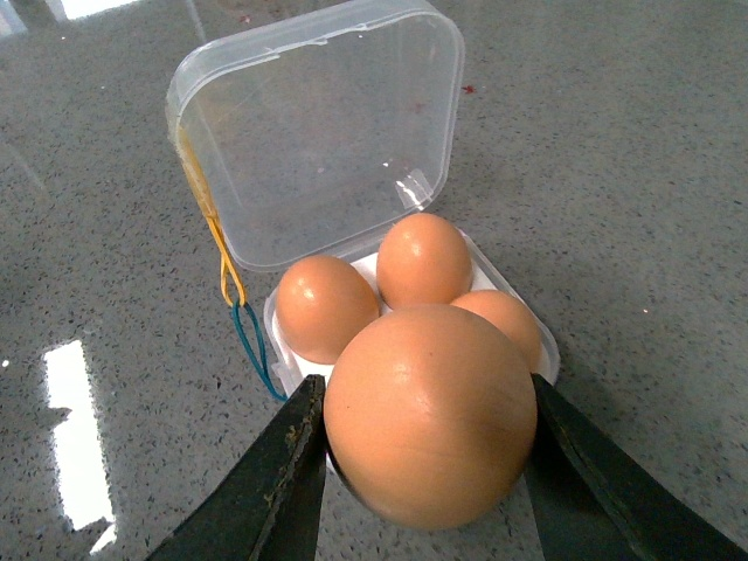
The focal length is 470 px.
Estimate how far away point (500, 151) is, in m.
0.316
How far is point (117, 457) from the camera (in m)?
0.202
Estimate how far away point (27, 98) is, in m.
0.417
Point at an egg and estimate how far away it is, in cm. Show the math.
Position in the image: (433, 411)
Endpoints: (407, 307), (455, 525)
Apparent size = sqrt((455 - 407)**2 + (525 - 307)**2) = 223 px
Actual size ~ 3.9 cm
Depth = focal length * actual size / apparent size = 470 * 3.9 / 223 = 8.2 cm
